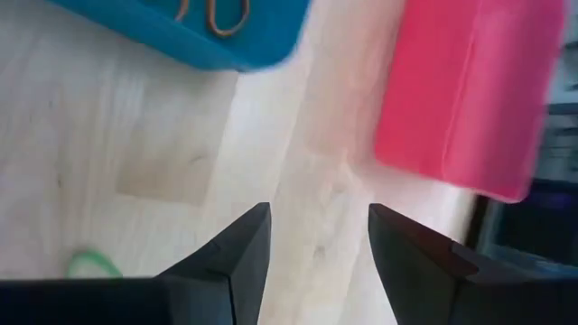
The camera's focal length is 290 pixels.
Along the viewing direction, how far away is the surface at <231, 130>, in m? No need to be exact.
It's 0.18 m away.

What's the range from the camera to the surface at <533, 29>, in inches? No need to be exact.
Depth: 10 in.

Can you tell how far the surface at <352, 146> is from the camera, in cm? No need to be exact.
23 cm from the camera.

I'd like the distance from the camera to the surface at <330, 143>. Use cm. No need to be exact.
It's 22 cm away.

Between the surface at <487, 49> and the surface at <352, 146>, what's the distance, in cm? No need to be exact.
About 19 cm, straight-line.

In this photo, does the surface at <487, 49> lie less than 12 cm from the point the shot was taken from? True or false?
False.

